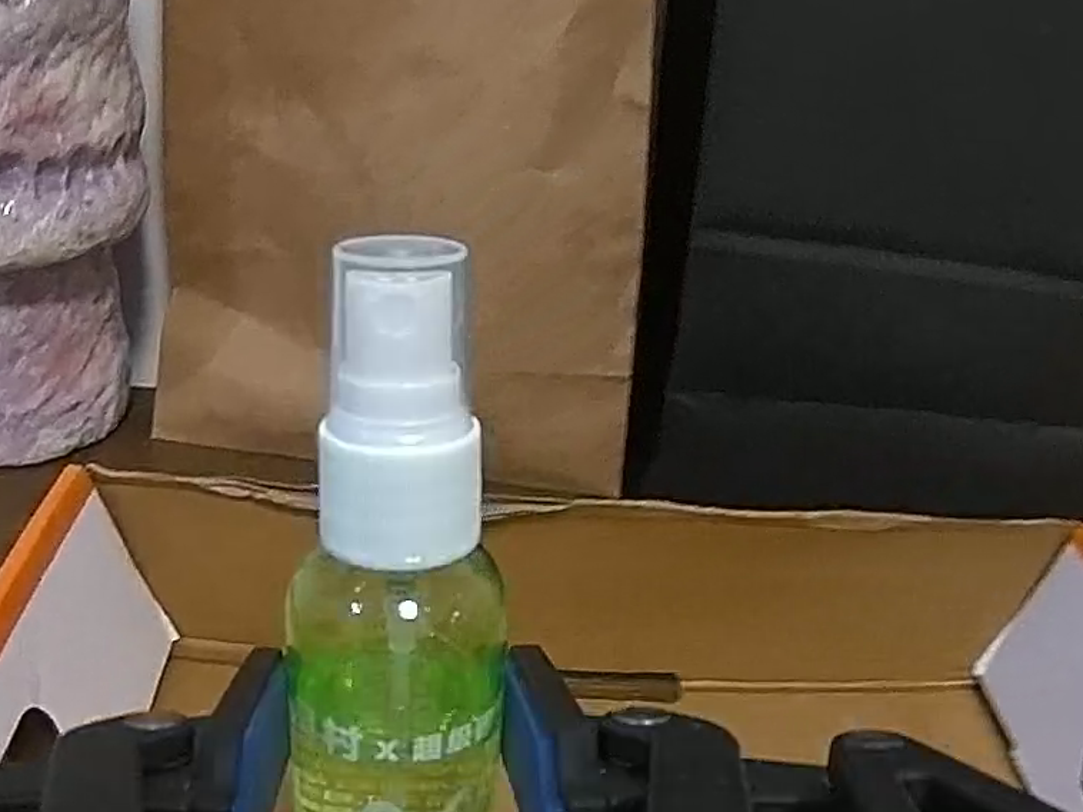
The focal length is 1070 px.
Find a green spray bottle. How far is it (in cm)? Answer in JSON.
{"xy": [393, 614], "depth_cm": 13.4}
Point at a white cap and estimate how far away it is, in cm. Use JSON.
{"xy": [402, 445], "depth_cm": 13.1}
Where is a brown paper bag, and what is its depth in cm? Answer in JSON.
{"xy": [409, 32], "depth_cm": 40.5}
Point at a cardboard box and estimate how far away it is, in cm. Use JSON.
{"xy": [980, 639], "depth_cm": 33.0}
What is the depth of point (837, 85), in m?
0.351
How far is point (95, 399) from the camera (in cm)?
46.3
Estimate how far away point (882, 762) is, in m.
0.092
